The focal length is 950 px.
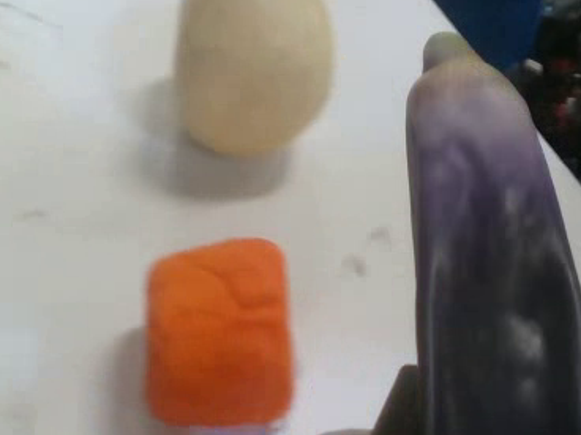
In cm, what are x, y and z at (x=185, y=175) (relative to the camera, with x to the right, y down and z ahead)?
(-4.4, -1.7, 39.8)

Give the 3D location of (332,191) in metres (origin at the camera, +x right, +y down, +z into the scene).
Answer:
(0.018, -0.011, 0.411)

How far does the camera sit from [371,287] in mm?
386

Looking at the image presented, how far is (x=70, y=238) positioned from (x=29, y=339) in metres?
0.05

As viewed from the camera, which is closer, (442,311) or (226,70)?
(442,311)

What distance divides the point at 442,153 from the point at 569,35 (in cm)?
64.9

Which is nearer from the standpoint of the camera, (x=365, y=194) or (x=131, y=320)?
(x=131, y=320)

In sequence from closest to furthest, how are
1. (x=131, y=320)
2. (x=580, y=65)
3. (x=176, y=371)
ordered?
(x=176, y=371) → (x=131, y=320) → (x=580, y=65)

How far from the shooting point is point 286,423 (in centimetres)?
34.3

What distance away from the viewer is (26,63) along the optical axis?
41.5 centimetres

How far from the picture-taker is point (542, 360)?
156 mm

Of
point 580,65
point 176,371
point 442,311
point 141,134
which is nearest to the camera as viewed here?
point 442,311

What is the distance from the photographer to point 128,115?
0.41m

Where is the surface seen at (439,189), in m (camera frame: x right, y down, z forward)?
(0.027, -0.005, 0.174)

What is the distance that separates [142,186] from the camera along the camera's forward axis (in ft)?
1.28

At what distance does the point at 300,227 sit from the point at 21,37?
0.15m

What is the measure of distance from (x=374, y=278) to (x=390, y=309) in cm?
1.5

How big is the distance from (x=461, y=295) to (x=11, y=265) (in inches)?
9.20

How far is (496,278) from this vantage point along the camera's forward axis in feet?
0.54

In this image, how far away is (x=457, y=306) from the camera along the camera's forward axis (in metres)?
0.16

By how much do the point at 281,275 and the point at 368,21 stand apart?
20.6 cm

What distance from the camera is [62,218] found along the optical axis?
14.67 inches

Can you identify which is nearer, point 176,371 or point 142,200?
point 176,371
